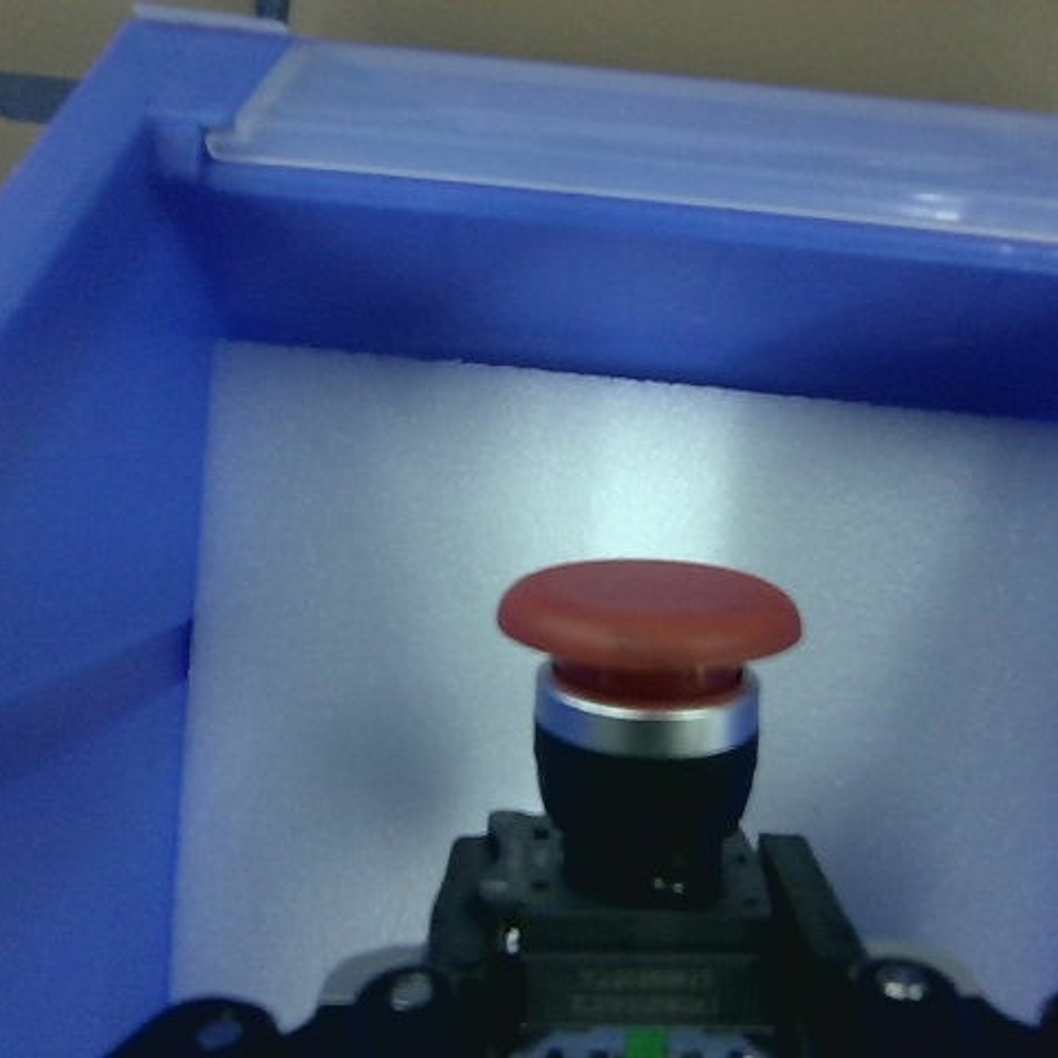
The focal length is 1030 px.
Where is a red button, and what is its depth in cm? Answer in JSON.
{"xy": [633, 629], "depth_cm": 13.2}
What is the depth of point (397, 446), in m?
0.195
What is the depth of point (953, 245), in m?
0.157
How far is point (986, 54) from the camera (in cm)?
22.2
